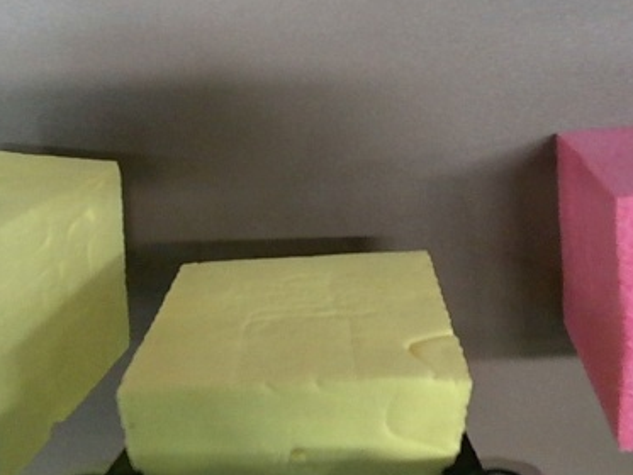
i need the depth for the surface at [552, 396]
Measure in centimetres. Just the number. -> 20.8
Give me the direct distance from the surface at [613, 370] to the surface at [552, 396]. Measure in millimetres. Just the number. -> 70
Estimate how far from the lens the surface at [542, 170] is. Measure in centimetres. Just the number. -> 18.2
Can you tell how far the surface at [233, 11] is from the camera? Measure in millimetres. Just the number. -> 180
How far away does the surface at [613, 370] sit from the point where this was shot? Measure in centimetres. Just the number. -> 14.1
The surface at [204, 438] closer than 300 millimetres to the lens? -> Yes
